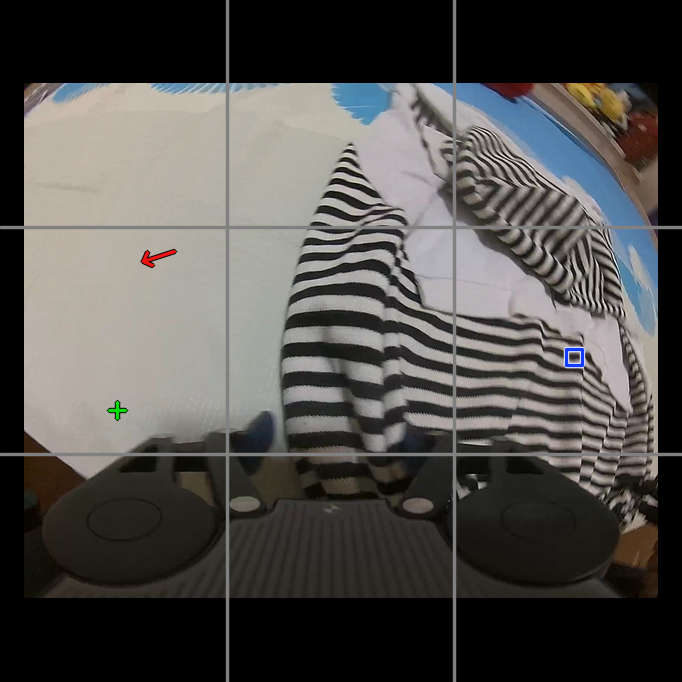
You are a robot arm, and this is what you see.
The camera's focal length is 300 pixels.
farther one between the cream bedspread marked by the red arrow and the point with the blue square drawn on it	The point with the blue square drawn on it.
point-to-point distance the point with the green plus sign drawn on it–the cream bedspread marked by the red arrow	10.2 cm.
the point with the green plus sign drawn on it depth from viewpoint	14.4 cm.
